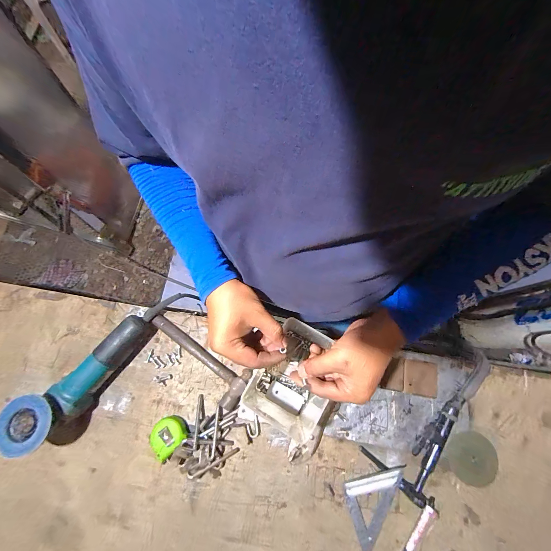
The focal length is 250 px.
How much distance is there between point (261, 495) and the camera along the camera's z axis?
1.616 ft

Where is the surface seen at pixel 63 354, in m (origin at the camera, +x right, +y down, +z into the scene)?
(-0.470, 0.176, 0.558)

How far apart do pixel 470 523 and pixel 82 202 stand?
2004 mm

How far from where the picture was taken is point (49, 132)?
4.732 ft

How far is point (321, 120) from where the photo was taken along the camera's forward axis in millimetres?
151

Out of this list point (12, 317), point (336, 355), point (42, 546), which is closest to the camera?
point (336, 355)

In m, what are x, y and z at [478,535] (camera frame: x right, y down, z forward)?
(0.379, 0.485, 0.470)

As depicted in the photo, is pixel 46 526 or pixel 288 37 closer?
pixel 288 37

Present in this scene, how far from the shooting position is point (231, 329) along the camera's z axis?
310 mm

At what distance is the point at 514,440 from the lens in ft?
1.680

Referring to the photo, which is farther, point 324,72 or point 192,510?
point 192,510

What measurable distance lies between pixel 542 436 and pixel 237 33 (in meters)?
0.822

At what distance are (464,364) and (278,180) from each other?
0.613 meters

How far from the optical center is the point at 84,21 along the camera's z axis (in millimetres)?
180

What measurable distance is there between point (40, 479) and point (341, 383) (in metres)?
0.616

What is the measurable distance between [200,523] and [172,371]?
0.914ft

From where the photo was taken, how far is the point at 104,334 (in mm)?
578

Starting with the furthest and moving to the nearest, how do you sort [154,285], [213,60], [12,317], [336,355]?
[154,285]
[12,317]
[336,355]
[213,60]

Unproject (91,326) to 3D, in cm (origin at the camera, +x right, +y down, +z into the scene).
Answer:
(-42.6, 11.7, 58.3)

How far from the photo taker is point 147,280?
1.460 meters

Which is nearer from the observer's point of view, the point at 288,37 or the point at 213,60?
the point at 288,37

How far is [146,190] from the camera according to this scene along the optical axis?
1.175 feet

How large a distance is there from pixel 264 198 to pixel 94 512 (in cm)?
65.4
